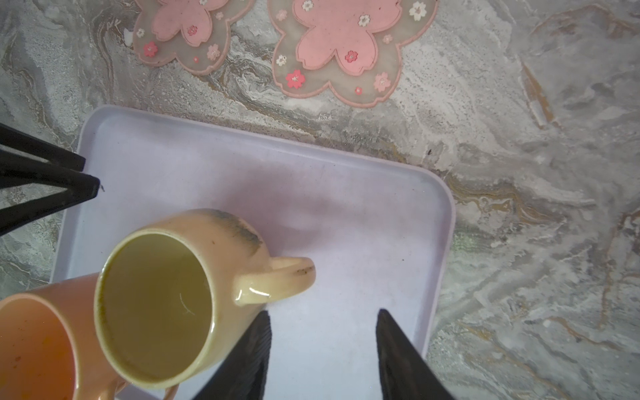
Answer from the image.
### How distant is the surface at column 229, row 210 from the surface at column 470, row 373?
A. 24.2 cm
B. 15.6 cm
A

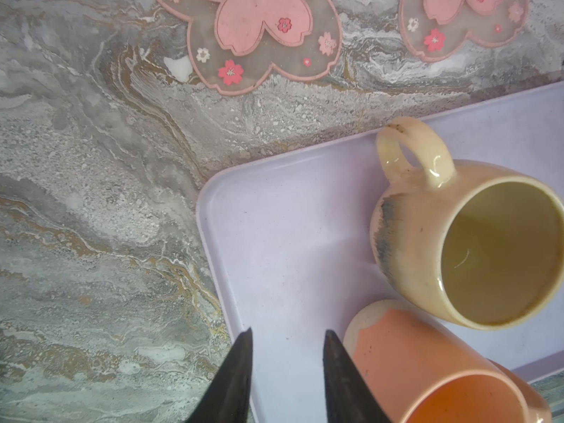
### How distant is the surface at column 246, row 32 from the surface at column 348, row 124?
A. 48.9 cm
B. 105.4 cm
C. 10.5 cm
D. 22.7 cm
C

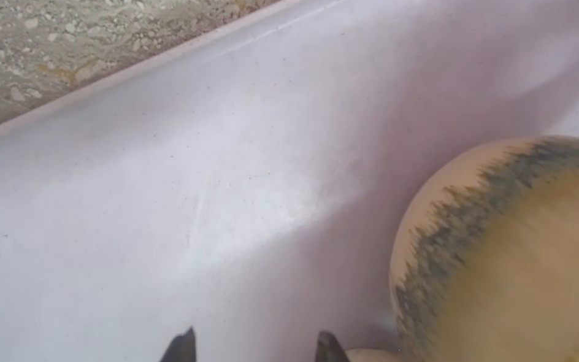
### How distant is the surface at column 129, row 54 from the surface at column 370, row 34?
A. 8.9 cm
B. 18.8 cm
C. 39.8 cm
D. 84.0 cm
A

